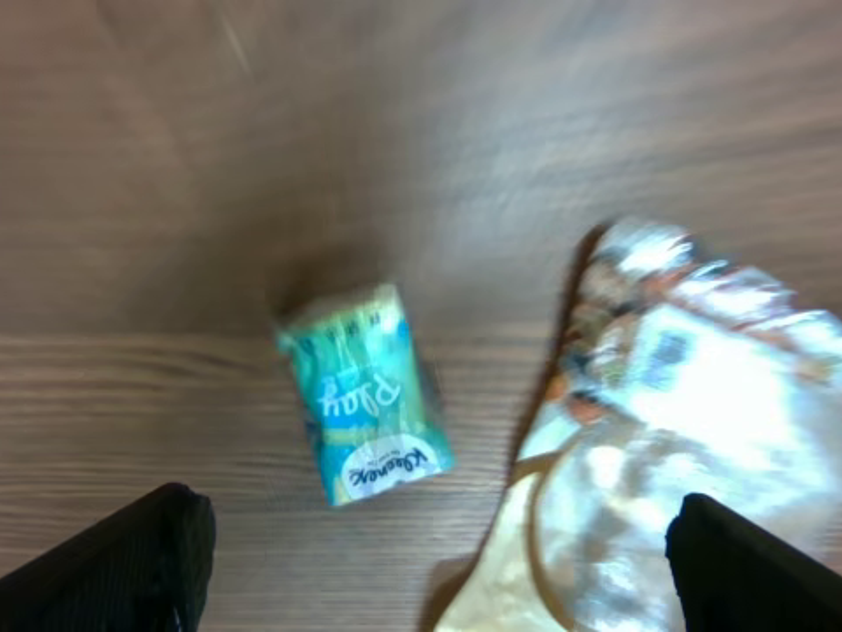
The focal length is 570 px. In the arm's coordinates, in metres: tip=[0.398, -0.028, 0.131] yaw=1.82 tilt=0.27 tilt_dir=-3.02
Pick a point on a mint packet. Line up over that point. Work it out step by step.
Mint packet: pixel (346, 343)
Where the gripper would land: (421, 336)
Offset right in the picture ≈ -0.026 m
Offset up in the picture ≈ 0.006 m
Picture right, in the arm's axes = (cos(yaw), sin(yaw)) = (cos(1.82), sin(1.82)) = (-0.247, 0.969)
Picture up, in the arm's axes = (-sin(yaw), cos(yaw)) = (-0.969, -0.247)
Move = offset right × picture right + offset up × picture up = -0.026 × (-0.247, 0.969) + 0.006 × (-0.969, -0.247) = (0.001, -0.027) m
New position = tip + move = (0.398, -0.028) + (0.001, -0.027) = (0.399, -0.055) m
Distance to move = √(0.001² + (-0.027)²) = 0.027 m
Already lined up (within 0.02 m)? 0.027 ≥ 0.02, so no
